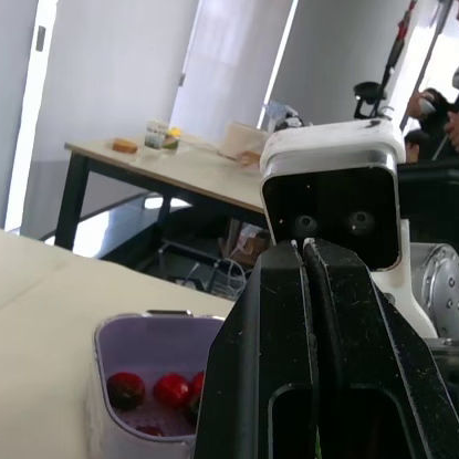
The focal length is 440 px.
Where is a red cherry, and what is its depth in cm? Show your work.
Position in the image: (173, 392)
Edges: (160, 379), (184, 403)
Span in pixels = √((184 − 160)² + (403 − 379)²) = 34 px
Actual span ≈ 2.9 cm
Depth = focal length × actual span ÷ span in pixels = 440 × 2.9 ÷ 34 = 37.5 cm
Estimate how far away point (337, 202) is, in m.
0.142
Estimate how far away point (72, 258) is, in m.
0.616
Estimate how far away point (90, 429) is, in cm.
31.5
